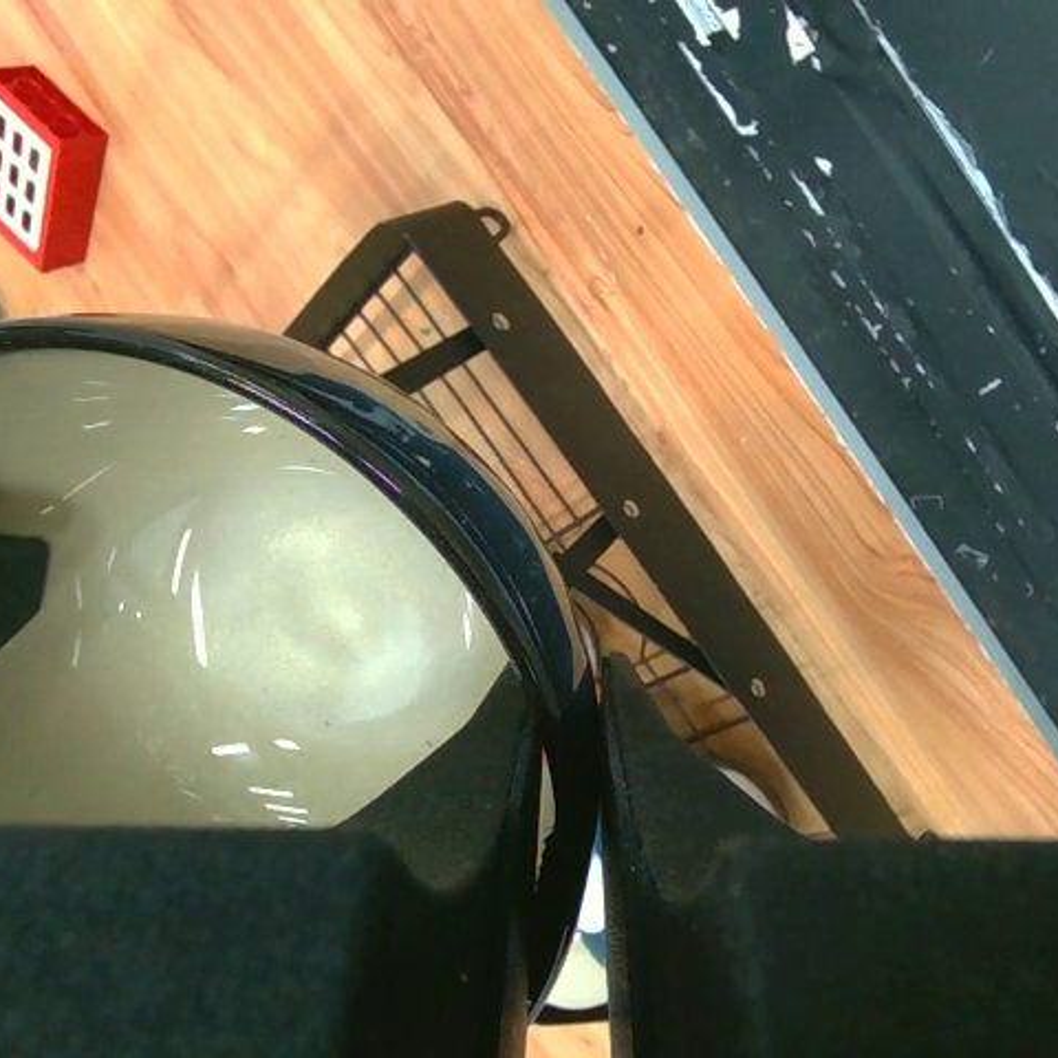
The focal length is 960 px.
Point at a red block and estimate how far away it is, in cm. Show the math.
Position in the image: (40, 137)
Edge pixels: (31, 260), (48, 80)
Apparent span = √((48 − 31)² + (260 − 80)²) = 181 px
True span ≈ 10.4 cm
Distance from the camera = focal length × true span / apparent span = 960 × 10.4 / 181 = 55.2 cm
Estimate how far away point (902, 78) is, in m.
0.332
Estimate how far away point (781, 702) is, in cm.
42.6
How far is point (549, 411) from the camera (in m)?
0.399
